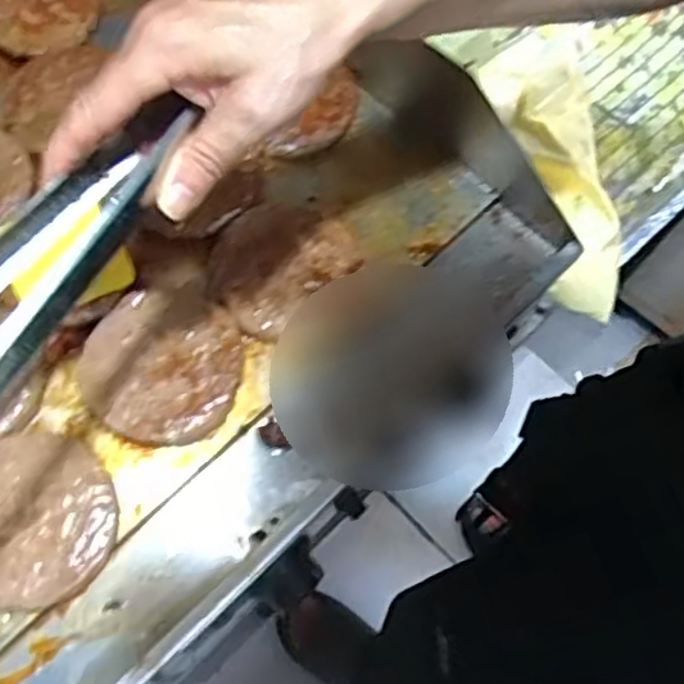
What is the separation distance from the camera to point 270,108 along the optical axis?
0.308m

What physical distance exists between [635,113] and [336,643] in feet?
2.819

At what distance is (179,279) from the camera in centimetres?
49.9

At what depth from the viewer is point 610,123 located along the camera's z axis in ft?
2.430

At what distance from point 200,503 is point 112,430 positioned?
7.0 centimetres

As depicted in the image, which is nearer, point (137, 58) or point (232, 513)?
point (137, 58)

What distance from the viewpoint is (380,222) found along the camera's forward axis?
52.8cm

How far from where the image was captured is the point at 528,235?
54.8 centimetres

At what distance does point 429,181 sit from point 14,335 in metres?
0.342

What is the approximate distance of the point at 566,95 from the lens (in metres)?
0.685

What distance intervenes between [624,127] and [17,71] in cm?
52.2

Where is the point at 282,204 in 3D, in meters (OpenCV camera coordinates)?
(-0.041, -0.091, 0.517)

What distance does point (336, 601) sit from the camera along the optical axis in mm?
1211

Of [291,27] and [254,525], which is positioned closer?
[291,27]

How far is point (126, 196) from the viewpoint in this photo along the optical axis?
0.309m

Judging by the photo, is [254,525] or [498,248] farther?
[498,248]

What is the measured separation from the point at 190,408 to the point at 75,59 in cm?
27.4

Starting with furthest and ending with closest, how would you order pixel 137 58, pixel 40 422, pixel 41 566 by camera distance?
pixel 40 422, pixel 41 566, pixel 137 58

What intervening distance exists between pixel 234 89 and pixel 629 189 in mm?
506

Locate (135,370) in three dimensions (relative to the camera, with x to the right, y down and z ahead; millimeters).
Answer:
(-128, 17, 466)

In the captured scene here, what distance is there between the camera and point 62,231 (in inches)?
13.11

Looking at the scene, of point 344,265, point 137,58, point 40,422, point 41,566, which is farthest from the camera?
point 344,265

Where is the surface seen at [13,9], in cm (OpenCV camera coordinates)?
(-24.6, -24.9, 55.6)
